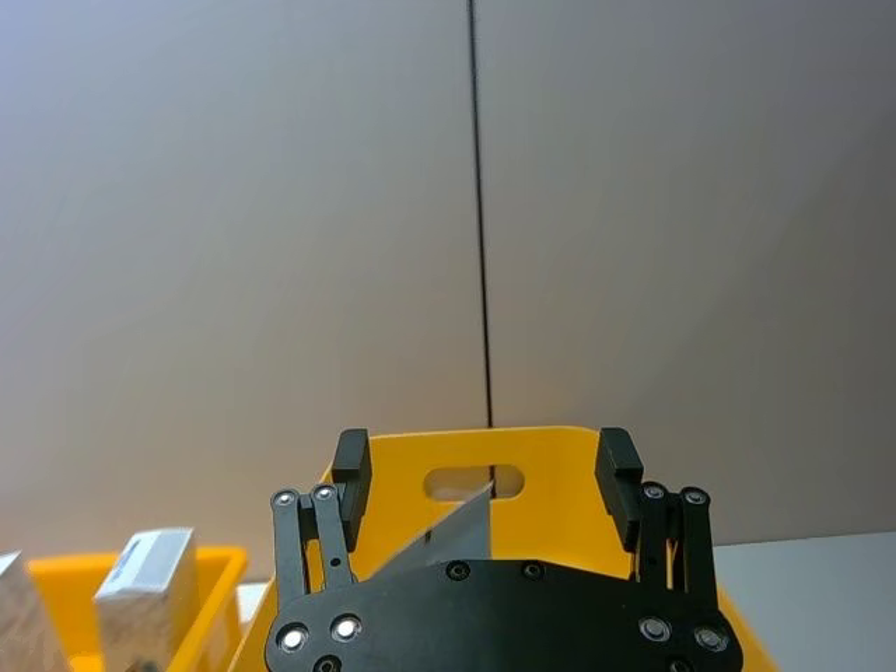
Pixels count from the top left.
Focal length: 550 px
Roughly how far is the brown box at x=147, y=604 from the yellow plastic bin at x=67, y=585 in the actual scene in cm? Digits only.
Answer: 13.3
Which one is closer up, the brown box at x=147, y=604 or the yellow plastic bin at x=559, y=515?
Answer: brown box
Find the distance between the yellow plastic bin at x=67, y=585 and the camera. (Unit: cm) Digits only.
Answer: 36.4
